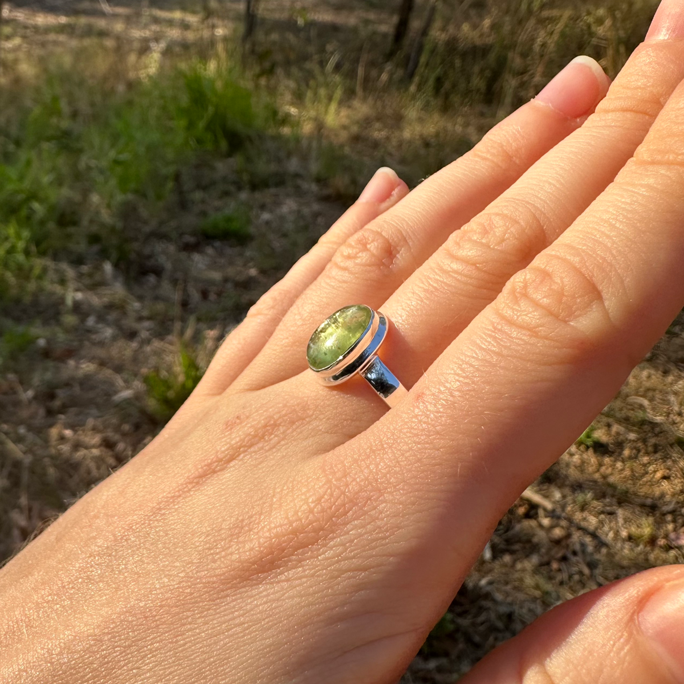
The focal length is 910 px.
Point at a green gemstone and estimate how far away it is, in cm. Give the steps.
Pixel: (337, 336)
Edge pixels: (308, 363), (366, 306)
Size in the image = √((366 - 308)² + (363 - 306)²) = 81 px
Physical size ≈ 1.3 cm
Distance = focal length × physical size / size in the image = 910 × 1.3 / 81 = 14.6 cm
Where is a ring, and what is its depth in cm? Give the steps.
Pixel: (353, 351)
Edge pixels: (324, 321), (400, 399)
Size in the image = √((400 - 324)² + (399 - 321)²) = 109 px
Physical size ≈ 1.7 cm
Distance = focal length × physical size / size in the image = 910 × 1.7 / 109 = 14.2 cm
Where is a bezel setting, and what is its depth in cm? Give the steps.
Pixel: (355, 352)
Edge pixels: (325, 383), (386, 318)
Size in the image = √((386 - 325)² + (383 - 318)²) = 89 px
Physical size ≈ 1.3 cm
Distance = focal length × physical size / size in the image = 910 × 1.3 / 89 = 13.3 cm
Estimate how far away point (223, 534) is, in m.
0.131
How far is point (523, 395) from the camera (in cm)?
12.4
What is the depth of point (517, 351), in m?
0.126
